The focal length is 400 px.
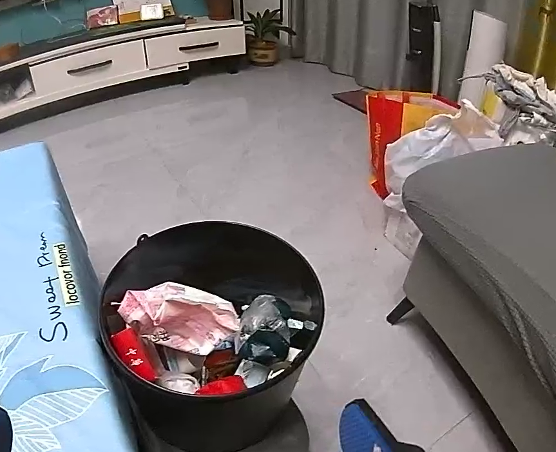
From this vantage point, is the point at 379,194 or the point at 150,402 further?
the point at 379,194

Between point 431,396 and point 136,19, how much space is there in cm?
223.2

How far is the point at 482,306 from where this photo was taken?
0.62 meters

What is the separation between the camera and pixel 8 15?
154.7 centimetres

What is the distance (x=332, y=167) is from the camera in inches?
57.78

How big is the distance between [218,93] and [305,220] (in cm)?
114.1

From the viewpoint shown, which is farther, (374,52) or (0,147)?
(374,52)

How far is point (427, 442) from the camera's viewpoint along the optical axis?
680mm

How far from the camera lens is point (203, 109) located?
1.83 meters

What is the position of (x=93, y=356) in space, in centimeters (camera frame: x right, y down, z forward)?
(-16.1, 11.5, 30.9)

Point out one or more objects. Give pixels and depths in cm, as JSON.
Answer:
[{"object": "crumpled pink wrapper", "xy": [178, 313], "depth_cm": 35.7}]

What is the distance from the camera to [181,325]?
0.37 m

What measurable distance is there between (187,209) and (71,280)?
82.1 cm

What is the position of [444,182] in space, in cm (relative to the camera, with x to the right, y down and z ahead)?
(30.7, -8.7, 68.0)

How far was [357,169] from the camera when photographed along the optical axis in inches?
58.31

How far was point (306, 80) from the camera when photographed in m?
2.31

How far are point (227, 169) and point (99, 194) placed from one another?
455 mm

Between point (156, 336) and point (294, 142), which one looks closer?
point (156, 336)
